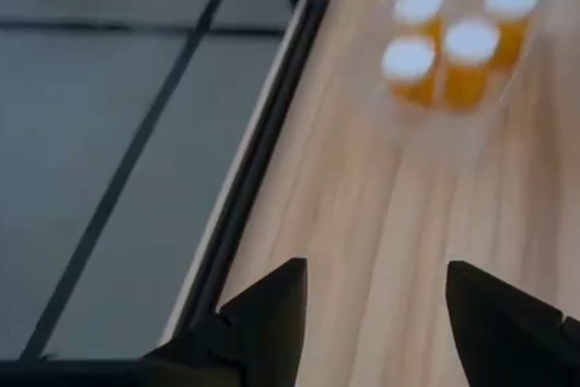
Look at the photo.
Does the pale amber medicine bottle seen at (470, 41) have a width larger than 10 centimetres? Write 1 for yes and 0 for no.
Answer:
0
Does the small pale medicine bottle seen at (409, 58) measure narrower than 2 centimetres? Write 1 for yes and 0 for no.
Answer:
0
